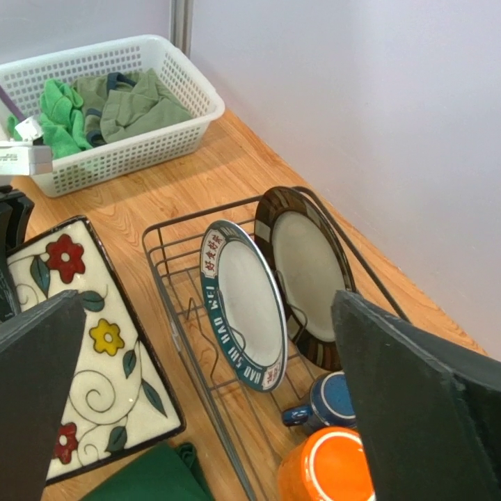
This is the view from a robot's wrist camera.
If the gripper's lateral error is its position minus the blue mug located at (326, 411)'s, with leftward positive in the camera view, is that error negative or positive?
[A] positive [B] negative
A
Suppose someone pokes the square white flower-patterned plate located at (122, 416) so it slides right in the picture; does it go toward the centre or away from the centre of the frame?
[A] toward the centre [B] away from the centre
A
